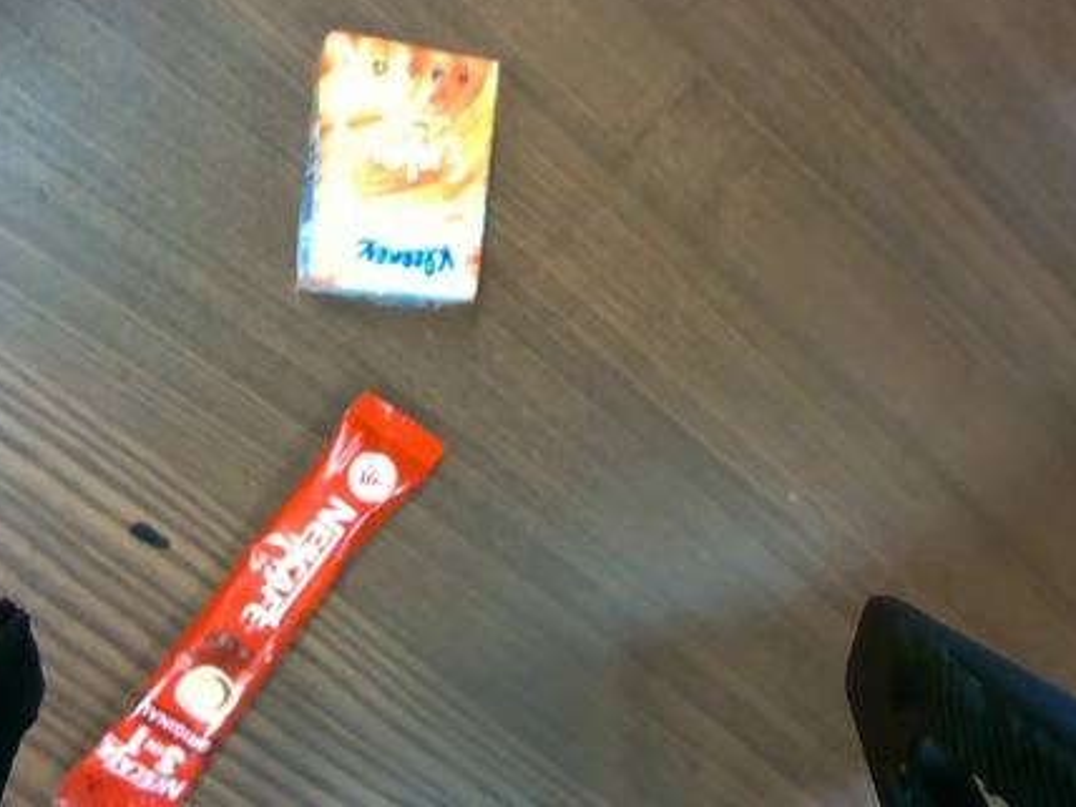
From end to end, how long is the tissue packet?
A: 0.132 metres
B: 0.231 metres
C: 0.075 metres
C
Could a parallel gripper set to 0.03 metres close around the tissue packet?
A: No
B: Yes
A
